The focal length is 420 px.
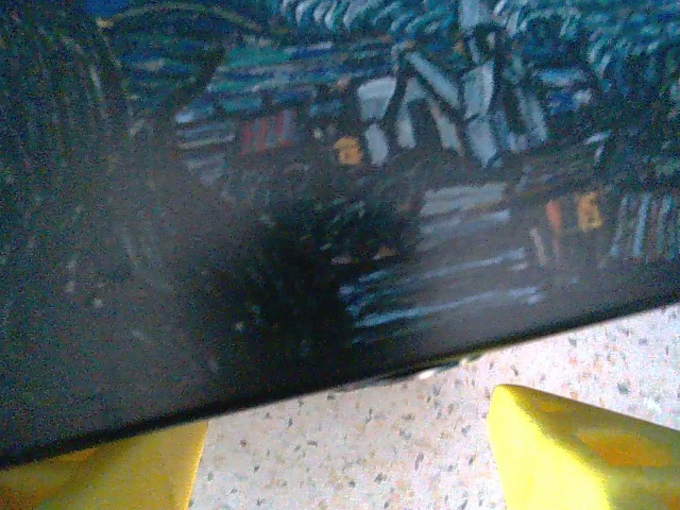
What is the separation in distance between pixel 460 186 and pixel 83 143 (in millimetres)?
46

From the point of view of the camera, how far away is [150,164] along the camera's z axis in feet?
0.162

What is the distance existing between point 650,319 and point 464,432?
0.254 ft

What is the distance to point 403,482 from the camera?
13.1 centimetres

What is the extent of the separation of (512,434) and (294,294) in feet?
0.194

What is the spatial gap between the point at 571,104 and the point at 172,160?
51 mm

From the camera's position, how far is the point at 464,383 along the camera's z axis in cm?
13.6

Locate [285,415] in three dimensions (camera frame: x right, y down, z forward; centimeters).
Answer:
(-1.7, 5.1, 13.0)

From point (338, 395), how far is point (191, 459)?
5.4 centimetres

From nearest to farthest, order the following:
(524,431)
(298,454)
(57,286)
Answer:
(57,286) < (524,431) < (298,454)

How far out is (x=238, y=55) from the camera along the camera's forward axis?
5.0 cm

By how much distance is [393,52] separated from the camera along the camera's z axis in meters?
0.051

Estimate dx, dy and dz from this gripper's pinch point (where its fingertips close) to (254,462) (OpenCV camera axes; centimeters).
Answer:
(-2.8, 3.1, 3.5)

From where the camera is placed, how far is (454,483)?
5.21 inches

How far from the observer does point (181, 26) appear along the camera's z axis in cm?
5.0

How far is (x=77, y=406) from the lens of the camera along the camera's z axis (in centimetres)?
4.9

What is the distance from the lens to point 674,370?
14.2 cm

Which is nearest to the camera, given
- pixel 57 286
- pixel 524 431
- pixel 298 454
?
pixel 57 286

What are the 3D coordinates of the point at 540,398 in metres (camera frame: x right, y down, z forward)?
(0.039, 0.028, 0.080)

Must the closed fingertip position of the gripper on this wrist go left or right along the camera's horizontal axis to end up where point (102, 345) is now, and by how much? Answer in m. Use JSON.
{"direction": "left", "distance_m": 0.030}

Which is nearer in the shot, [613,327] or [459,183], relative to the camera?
[459,183]

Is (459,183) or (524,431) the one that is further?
(524,431)

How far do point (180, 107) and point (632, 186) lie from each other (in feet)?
0.191

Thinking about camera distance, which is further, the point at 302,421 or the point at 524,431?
the point at 302,421

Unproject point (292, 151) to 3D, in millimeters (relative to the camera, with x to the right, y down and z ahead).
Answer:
(-6, -13, 50)

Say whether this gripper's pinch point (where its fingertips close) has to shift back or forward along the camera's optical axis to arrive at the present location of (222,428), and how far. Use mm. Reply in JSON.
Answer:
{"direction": "forward", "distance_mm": 35}

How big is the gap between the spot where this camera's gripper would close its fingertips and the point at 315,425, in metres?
0.043
